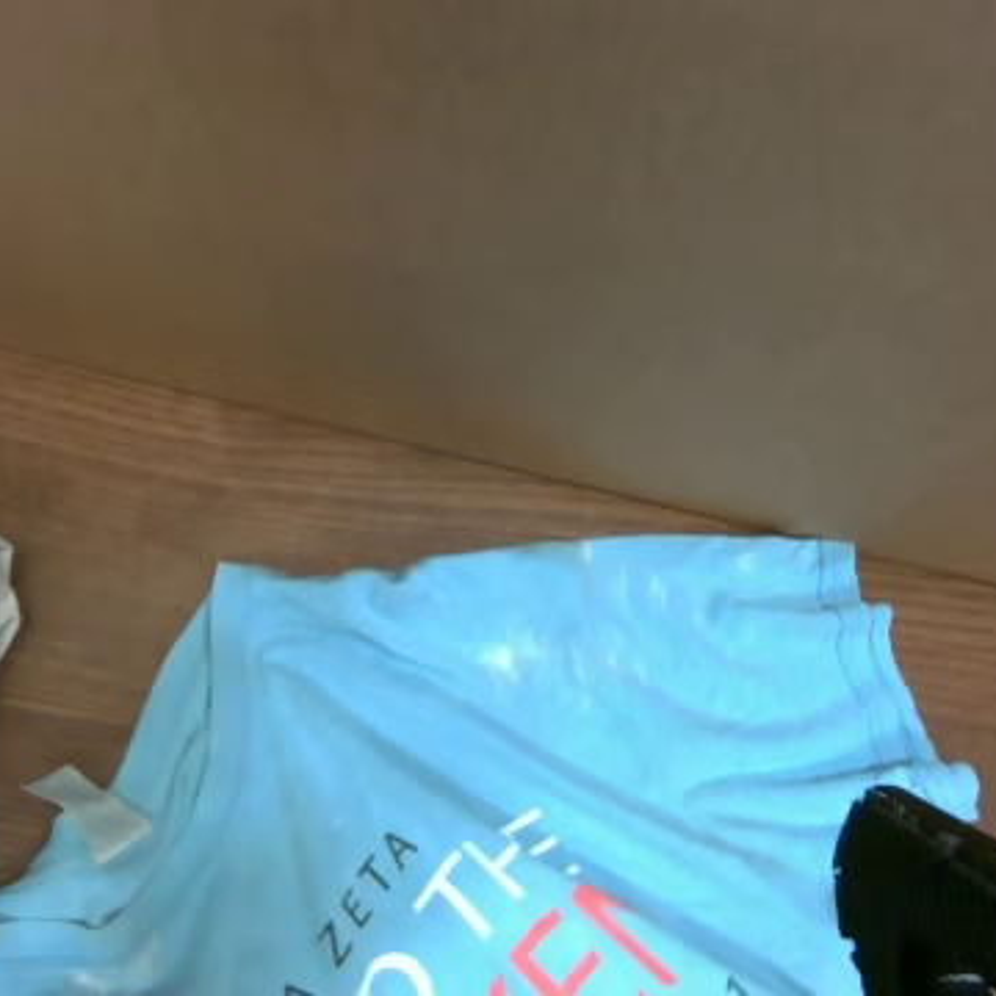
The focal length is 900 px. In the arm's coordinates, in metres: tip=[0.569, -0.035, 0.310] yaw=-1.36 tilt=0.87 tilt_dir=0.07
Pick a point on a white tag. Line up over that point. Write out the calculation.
White tag: pixel (106, 820)
Spot straight below the gripper: (301, 862)
Error right in the picture ~ -0.082 m
Error up in the picture ~ 0.015 m
Picture right, in the arm's axes = (cos(yaw), sin(yaw)) = (cos(-1.36), sin(-1.36)) = (0.209, -0.978)
Picture up, in the arm's axes = (-sin(yaw), cos(yaw)) = (0.978, 0.209)
Move = error right * picture right + error up * picture up = -0.082 * (0.209, -0.978) + 0.015 * (0.978, 0.209) = (-0.002, 0.083) m
New position = tip + move = (0.569, -0.035) + (-0.002, 0.083) = (0.567, 0.048) m
Length of the move = sqrt((-0.002)**2 + 0.083**2) = 0.083 m
Already lined up (within 0.02 m)? 0.083 >= 0.02, so no
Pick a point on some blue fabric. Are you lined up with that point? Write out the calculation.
Blue fabric: pixel (502, 764)
Spot straight below the gripper: (301, 862)
Error right in the picture ~ 0.088 m
Error up in the picture ~ 0.042 m
Picture right, in the arm's axes = (cos(yaw), sin(yaw)) = (cos(-1.36), sin(-1.36)) = (0.209, -0.978)
Picture up, in the arm's axes = (-sin(yaw), cos(yaw)) = (0.978, 0.209)
Move = error right * picture right + error up * picture up = 0.088 * (0.209, -0.978) + 0.042 * (0.978, 0.209) = (0.059, -0.077) m
New position = tip + move = (0.569, -0.035) + (0.059, -0.077) = (0.628, -0.112) m
Length of the move = sqrt(0.059**2 + (-0.077)**2) = 0.097 m
Lined up (within 0.02 m)? 0.097 >= 0.02, so no
